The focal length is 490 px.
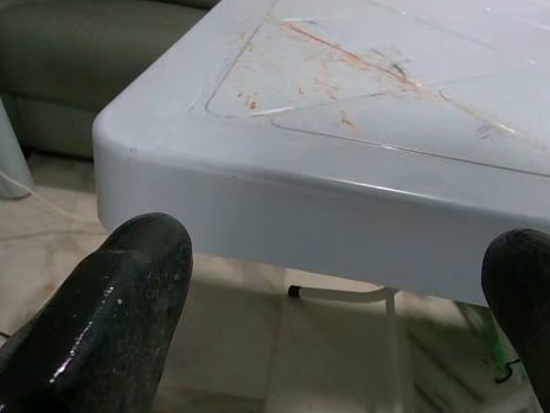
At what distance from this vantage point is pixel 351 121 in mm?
213

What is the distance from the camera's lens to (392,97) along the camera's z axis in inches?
9.43

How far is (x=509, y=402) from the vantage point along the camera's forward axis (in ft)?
1.806

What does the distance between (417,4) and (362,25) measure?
0.115 metres

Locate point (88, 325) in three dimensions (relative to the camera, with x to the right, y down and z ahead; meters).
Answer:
(-0.023, 0.015, 0.063)

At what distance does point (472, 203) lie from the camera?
17.5 cm

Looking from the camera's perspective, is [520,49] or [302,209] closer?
[302,209]

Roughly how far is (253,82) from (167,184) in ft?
0.249

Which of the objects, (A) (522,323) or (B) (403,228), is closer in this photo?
(A) (522,323)

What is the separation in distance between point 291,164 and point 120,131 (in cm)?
6.4

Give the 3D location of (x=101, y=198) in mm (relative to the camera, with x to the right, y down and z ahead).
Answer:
(-67, -3, 195)

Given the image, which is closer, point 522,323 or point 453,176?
point 522,323

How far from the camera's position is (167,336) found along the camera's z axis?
9.1 centimetres

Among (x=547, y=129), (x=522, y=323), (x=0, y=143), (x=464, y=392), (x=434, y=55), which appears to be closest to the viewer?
(x=522, y=323)

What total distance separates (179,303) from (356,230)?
99 millimetres

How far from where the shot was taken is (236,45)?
26.9 centimetres

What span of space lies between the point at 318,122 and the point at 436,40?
0.562 feet

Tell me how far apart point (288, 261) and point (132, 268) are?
0.403ft

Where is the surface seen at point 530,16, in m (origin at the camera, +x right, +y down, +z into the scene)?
(0.237, -0.176, 0.434)

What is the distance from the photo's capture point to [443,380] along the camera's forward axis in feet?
3.182

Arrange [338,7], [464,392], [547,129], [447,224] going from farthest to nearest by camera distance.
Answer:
[464,392]
[338,7]
[547,129]
[447,224]

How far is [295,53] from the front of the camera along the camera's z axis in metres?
0.271

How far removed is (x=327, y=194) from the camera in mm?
178
